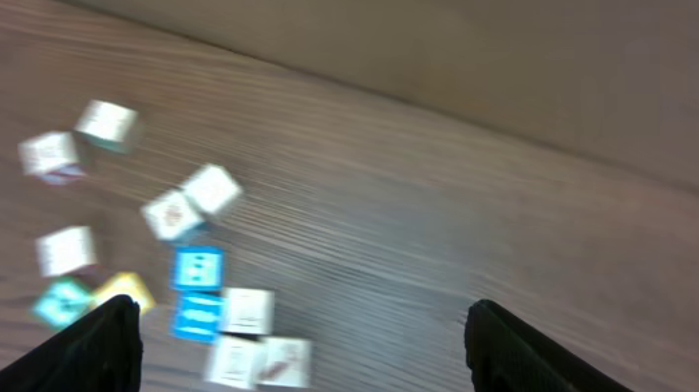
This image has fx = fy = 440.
(1) After a vertical cut through the gripper's center, which piece, right or left, should I keep to get rid of the white picture cube located at (107, 125)?
Solution: right
(2) If this photo were rotated 180 degrees, which would then sit nearer the top edge, the white picture cube located at (107, 125) or the blue-faced cube located at (200, 261)?
Solution: the blue-faced cube
(3) Reading the photo as a north-up map, which of the white picture cube located at (107, 125) or the blue-faced cube located at (200, 261) would you reach first when walking in from its northern edge?
Solution: the white picture cube
